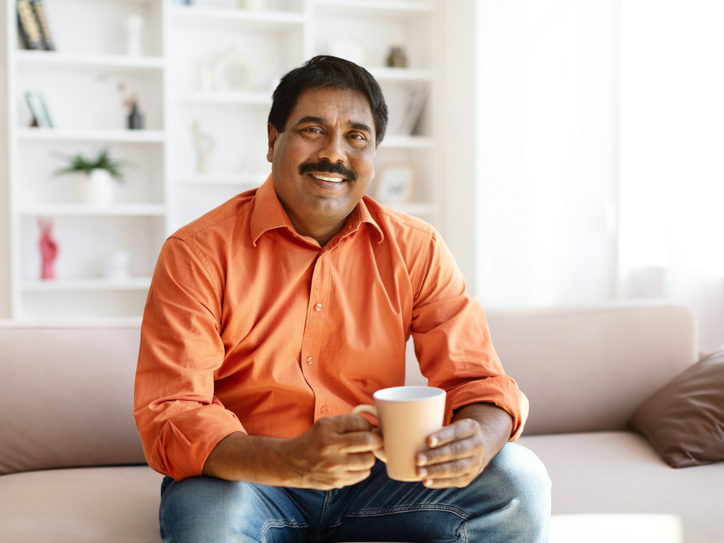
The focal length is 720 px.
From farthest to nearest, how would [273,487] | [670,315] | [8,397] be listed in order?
[670,315], [8,397], [273,487]

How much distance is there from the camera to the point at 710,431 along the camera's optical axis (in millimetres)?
1634

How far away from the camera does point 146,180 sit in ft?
12.7

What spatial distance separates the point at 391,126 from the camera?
428cm

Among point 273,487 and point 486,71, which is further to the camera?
point 486,71

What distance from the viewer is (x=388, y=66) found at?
4.20 m

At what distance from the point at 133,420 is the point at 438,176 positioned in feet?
9.21

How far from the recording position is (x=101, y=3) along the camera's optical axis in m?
3.68

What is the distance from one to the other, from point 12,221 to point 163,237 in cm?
70

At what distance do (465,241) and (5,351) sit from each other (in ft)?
8.74

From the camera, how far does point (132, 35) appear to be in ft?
11.9

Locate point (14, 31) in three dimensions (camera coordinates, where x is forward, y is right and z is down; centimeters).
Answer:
(337, -162, -112)

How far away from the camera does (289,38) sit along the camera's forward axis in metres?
3.95

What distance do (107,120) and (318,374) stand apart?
9.35ft

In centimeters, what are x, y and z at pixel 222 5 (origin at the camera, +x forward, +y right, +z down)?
(391, -76, -144)

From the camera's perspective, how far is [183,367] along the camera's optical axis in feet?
3.92

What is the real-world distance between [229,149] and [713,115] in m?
2.40

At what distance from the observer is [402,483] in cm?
125

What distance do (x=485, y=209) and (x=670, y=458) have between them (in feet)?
7.40

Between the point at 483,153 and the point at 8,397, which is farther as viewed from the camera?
the point at 483,153

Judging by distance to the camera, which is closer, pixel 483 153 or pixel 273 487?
pixel 273 487

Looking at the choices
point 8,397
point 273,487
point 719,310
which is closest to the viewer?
point 273,487

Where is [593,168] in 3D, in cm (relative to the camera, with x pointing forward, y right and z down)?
(347, 111, -50)
